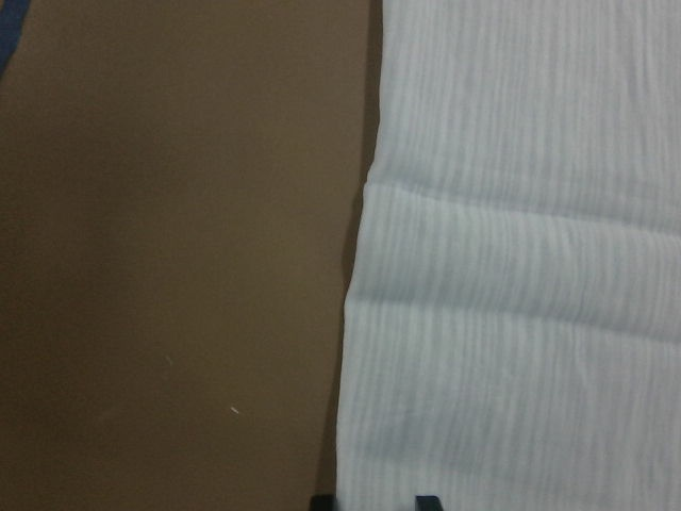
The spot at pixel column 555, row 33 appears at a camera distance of 20.5 centimetres.
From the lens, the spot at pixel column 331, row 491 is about 16.1 centimetres away.
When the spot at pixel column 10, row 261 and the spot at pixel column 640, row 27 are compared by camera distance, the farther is the spot at pixel column 640, row 27.
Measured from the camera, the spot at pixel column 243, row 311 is 17.1 centimetres away.
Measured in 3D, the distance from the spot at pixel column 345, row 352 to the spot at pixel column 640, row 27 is 18.5 centimetres.
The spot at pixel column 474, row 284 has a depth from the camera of 17.9 centimetres.
